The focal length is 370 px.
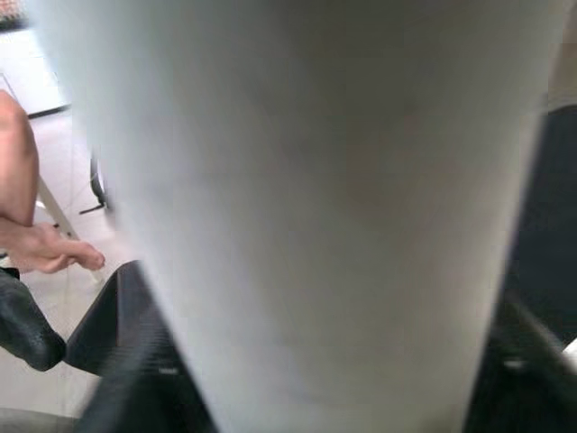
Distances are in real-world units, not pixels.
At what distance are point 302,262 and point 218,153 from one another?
0.067 ft

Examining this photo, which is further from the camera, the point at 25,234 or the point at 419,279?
the point at 25,234

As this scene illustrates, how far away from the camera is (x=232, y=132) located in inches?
1.91

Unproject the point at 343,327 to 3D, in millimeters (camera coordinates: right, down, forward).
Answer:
(9, 19, 60)

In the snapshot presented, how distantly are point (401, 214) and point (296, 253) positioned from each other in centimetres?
1.7

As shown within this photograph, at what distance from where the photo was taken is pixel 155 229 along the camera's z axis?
60 mm

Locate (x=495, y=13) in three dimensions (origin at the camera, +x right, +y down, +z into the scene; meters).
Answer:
(0.027, -0.026, 0.048)

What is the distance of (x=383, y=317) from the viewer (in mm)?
60

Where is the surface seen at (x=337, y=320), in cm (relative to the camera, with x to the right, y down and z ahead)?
(0.8, 1.8, 6.0)

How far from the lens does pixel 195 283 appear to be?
6.1cm

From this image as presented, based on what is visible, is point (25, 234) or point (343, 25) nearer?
point (343, 25)

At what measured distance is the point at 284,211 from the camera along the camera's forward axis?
53mm

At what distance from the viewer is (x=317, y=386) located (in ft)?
0.211

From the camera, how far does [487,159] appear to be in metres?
0.056

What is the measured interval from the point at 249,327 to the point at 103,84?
0.139 ft

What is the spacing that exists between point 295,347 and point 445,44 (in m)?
0.050

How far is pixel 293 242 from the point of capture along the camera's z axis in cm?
5.4

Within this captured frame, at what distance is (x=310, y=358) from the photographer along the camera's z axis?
0.062m

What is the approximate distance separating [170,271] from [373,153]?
39 mm
